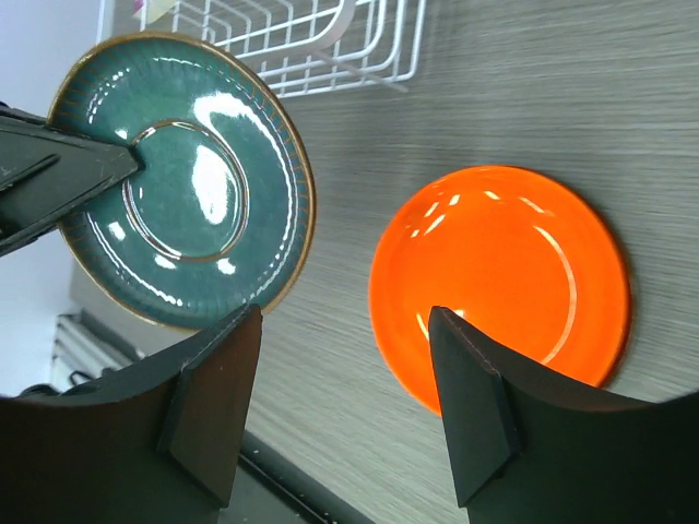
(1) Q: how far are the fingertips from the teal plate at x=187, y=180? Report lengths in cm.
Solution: 10.7 cm
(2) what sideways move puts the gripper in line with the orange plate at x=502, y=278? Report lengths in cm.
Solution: 9.3 cm to the right
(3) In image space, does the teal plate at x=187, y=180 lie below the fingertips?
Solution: no
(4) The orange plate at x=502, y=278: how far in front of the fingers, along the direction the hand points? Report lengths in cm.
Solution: 7.4 cm
